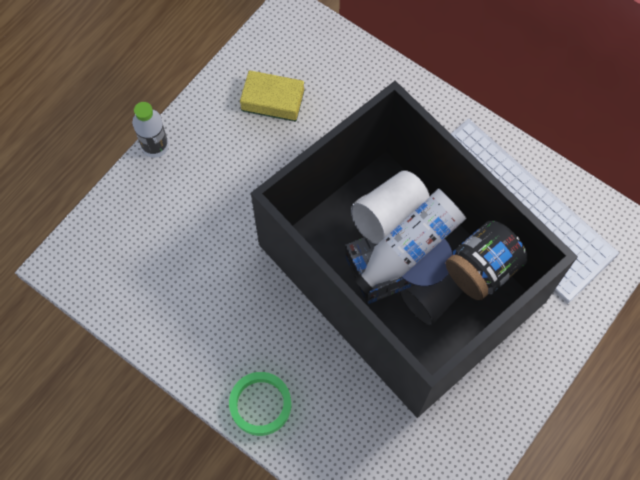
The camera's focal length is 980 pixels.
The camera is separated from the jar seen at (486, 260) by 1.48 m.
Seen from the camera, the bottle seen at (150, 130) lies at a depth of 1.67 m.
In this image, the depth of the sponge seen at (272, 96) is roughly 1.76 m.
The mug seen at (388, 206) appears at a camera distance of 1.51 m.
